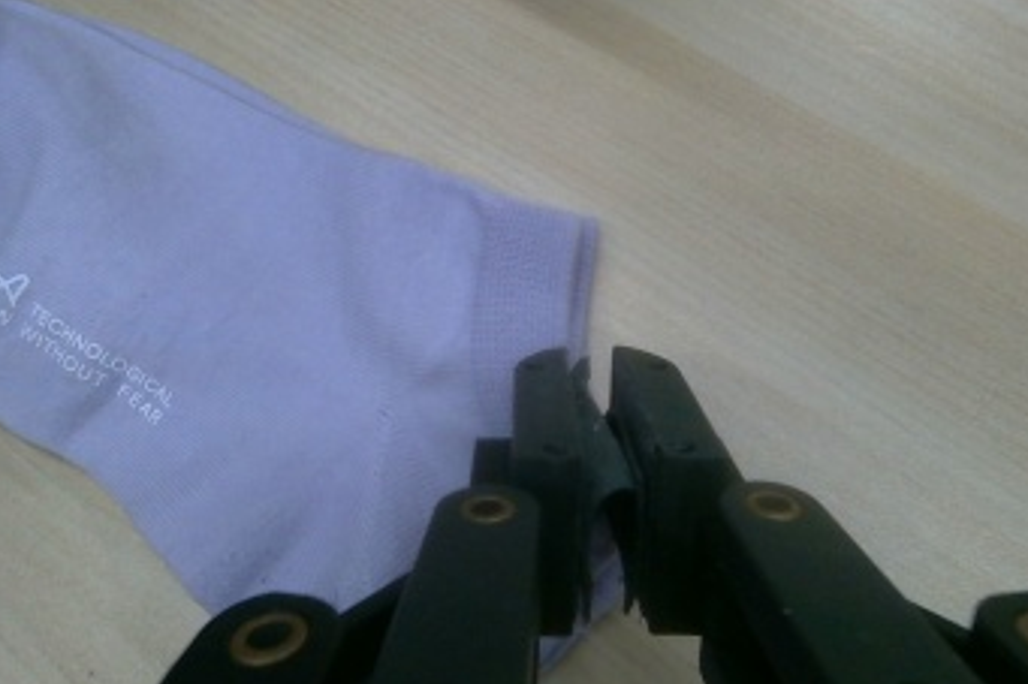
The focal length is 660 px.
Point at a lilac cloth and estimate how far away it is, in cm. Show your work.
Pixel: (236, 305)
Opposite edges: (109, 486), (267, 101)
Size in the image = √((267 - 109)² + (486 - 101)²) = 416 px
Physical size ≈ 8.6 cm
Distance from the camera = focal length × physical size / size in the image = 660 × 8.6 / 416 = 13.6 cm
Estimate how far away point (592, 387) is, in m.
0.111
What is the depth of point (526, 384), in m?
0.086
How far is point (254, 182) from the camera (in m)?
0.137
